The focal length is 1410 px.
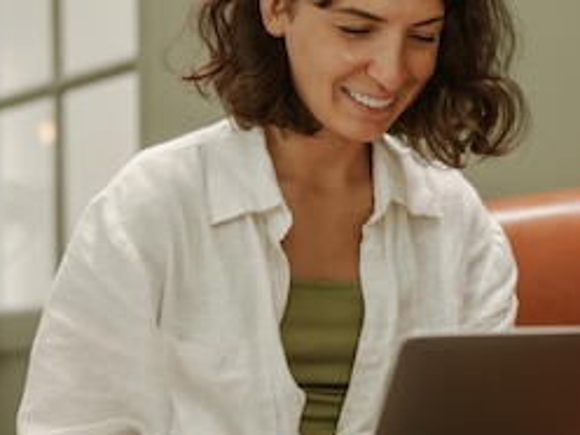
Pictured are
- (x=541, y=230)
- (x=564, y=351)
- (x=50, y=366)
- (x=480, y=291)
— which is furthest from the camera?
(x=541, y=230)

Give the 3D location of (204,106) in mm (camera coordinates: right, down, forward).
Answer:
(-174, -228, 2941)

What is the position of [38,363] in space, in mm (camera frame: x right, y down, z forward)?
(-231, 135, 1317)

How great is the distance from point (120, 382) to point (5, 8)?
2643 mm

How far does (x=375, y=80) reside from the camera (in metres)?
1.42

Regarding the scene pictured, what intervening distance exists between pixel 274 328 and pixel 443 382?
460 mm

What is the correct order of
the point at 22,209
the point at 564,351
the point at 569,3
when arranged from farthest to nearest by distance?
the point at 22,209, the point at 569,3, the point at 564,351

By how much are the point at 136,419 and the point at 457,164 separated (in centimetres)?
51

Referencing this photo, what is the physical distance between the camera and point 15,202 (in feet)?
12.3

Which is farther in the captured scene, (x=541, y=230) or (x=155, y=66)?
(x=155, y=66)

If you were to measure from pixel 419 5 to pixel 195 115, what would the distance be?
159cm

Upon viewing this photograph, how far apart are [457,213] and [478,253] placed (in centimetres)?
5

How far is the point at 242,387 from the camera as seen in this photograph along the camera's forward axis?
1.35 meters

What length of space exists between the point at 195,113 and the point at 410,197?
4.89 feet

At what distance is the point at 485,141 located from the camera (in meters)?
1.61

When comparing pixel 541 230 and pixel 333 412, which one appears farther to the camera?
pixel 541 230

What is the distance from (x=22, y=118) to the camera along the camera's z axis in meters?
3.70

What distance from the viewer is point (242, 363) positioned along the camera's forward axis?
136 cm

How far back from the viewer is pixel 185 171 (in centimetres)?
142

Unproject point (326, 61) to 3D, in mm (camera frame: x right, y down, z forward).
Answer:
(37, -155, 1414)

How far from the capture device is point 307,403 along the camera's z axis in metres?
1.42

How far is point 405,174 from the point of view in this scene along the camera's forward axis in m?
1.56

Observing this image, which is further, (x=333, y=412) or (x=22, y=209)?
(x=22, y=209)
